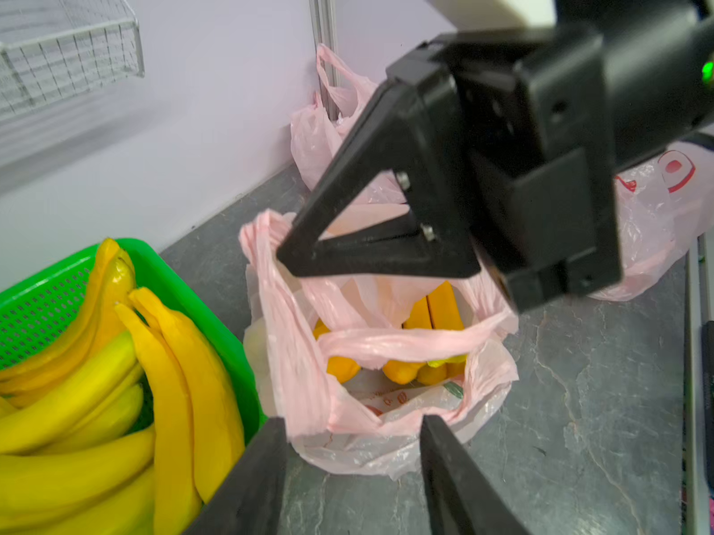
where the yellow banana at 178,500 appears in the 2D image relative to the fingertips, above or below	below
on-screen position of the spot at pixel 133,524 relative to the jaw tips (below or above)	below
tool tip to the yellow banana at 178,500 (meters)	0.17
